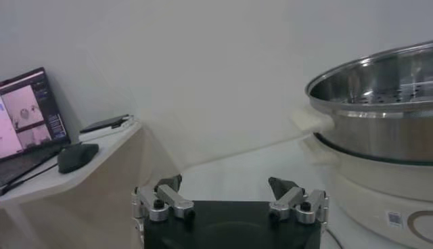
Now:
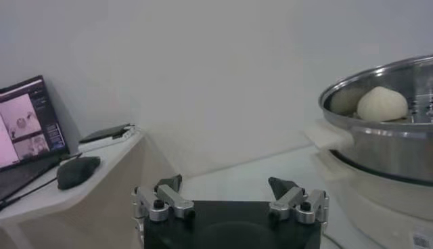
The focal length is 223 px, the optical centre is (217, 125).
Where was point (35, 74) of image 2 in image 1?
[37, 66]
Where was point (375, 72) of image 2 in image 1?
[361, 63]
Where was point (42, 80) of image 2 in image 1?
[43, 71]
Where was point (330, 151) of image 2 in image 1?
[314, 135]
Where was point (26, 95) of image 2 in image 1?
[29, 87]
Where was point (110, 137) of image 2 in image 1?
[109, 127]
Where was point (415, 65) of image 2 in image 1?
[399, 55]
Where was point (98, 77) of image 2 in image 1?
[98, 69]
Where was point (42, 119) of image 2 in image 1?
[45, 110]
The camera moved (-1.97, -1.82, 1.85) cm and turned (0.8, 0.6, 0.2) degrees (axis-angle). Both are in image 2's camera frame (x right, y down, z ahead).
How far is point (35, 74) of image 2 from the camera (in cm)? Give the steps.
In image 1: (37, 66)
Lens distortion: small
Without the rotation = (37, 66) rotated by (-0.8, -0.6, -0.2) degrees = (34, 69)
Disparity in y = 69 - 74 = -5 px, too small to triangulate
Depth ≈ 68.1 cm
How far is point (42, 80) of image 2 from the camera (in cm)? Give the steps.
In image 1: (43, 71)
Lens distortion: small
Without the rotation = (43, 71) rotated by (-0.8, -0.6, -0.2) degrees = (40, 74)
Disparity in y = 74 - 80 = -6 px, too small to triangulate
Depth ≈ 65.9 cm
